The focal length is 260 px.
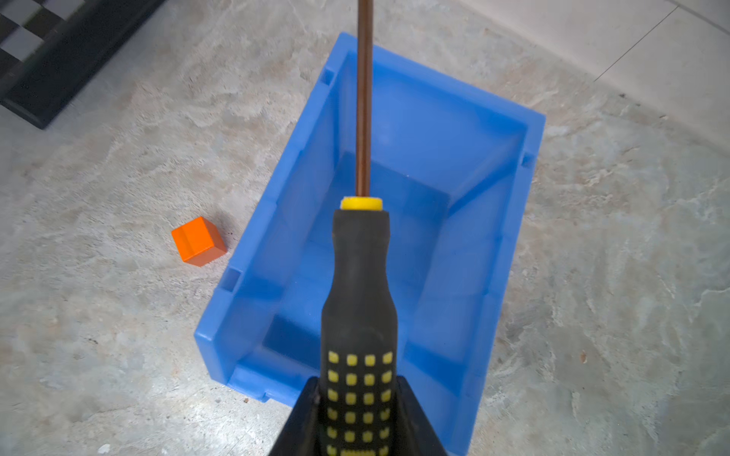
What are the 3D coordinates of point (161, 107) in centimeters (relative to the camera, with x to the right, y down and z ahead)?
(-21.4, -13.2, 28.0)

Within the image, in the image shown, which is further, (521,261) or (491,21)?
(491,21)

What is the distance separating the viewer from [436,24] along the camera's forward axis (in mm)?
326

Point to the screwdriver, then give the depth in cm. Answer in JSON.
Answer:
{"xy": [360, 276], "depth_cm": 7.6}

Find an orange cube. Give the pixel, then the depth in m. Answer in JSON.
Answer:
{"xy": [198, 240], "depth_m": 0.225}

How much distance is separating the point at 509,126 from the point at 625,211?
0.771 feet

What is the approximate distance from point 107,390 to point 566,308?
438mm

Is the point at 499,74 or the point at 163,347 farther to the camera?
the point at 499,74

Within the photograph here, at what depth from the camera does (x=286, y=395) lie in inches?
7.07

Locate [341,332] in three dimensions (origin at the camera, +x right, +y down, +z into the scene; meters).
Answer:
(-0.004, 0.026, 0.074)

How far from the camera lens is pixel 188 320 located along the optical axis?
0.24m

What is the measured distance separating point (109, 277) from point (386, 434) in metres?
0.29

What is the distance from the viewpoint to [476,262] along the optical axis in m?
0.17

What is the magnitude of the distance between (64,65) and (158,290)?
0.797ft

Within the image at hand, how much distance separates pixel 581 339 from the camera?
0.840 feet

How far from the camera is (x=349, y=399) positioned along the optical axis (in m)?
0.07

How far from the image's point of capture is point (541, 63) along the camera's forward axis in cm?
32.5

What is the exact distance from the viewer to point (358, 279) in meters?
0.08
